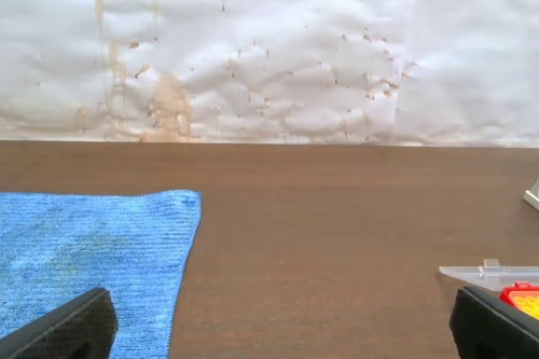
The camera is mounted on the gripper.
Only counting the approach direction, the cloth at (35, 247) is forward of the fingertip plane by 19.9cm.
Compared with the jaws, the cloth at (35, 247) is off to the left.
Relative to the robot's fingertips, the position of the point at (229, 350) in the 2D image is lower.
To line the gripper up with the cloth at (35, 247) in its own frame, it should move 25.9cm left and 14.6cm down.
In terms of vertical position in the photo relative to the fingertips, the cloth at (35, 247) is further up.
